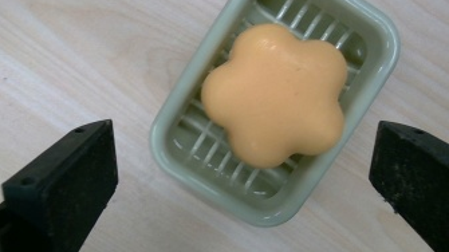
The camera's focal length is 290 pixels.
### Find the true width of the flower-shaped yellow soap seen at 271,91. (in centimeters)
about 5.8 centimeters

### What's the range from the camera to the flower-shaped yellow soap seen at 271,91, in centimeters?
about 12.2 centimeters

